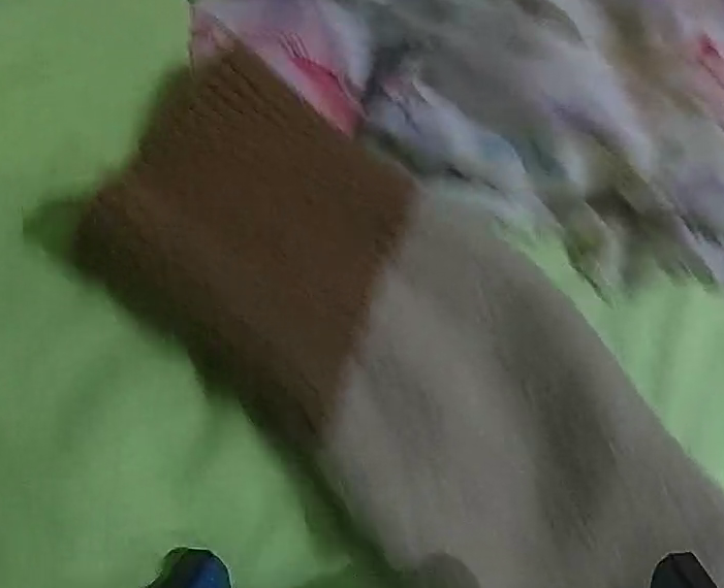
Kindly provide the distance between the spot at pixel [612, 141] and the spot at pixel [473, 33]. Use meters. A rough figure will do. Approximately 0.06 m.
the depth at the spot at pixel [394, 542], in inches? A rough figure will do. Approximately 5 in.
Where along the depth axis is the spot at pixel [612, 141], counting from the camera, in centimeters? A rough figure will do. Approximately 19 cm.
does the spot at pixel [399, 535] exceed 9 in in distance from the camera No.
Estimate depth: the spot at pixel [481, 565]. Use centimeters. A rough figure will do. Approximately 14 cm.
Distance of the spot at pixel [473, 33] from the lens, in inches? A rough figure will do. Approximately 7 in.
